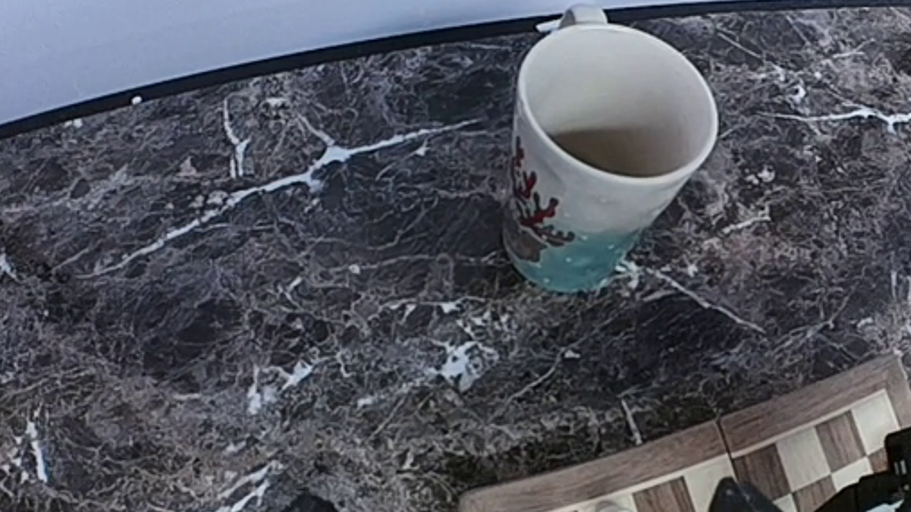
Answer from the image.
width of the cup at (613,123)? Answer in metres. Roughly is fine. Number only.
0.08
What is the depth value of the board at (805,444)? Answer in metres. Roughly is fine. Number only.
0.30
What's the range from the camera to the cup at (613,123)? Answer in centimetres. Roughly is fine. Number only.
33
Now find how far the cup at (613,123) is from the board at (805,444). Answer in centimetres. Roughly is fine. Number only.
21
